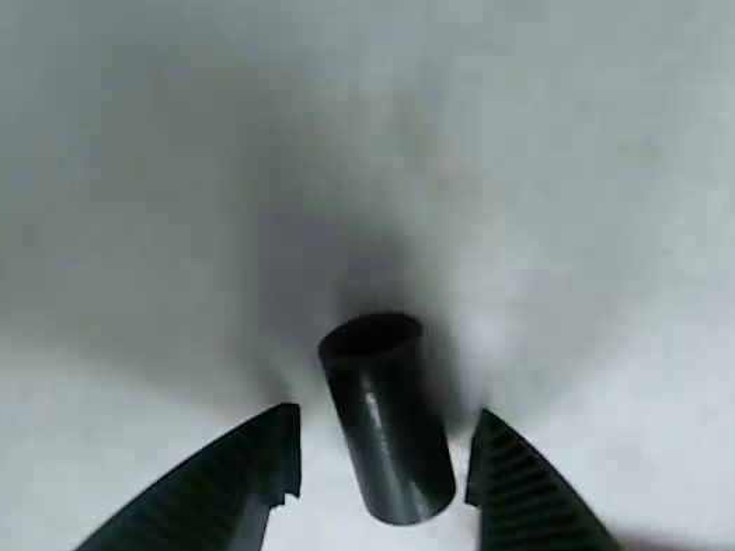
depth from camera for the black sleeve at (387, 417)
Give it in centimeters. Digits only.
10.8
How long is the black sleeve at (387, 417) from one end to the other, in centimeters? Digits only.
3.9
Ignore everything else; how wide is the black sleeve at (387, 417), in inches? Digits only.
0.7
